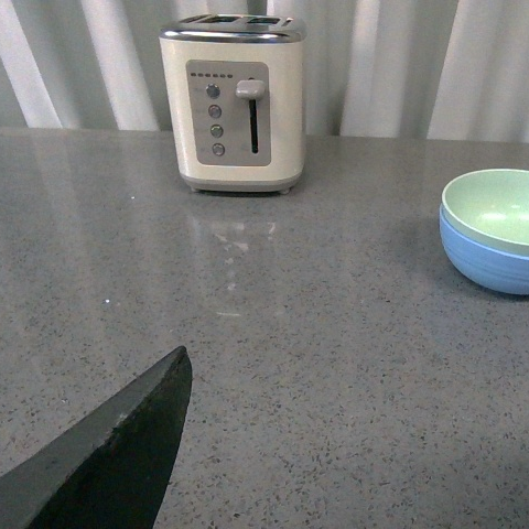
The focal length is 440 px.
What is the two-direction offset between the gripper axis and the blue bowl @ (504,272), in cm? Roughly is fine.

Move the gripper 13 cm right and 10 cm down.

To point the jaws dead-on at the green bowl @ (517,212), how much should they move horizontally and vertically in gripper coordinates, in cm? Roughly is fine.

Go 17 cm right and 9 cm down.

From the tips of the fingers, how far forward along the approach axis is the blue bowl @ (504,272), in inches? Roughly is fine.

About 8 in.

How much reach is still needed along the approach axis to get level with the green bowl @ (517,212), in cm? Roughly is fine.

32 cm ahead.

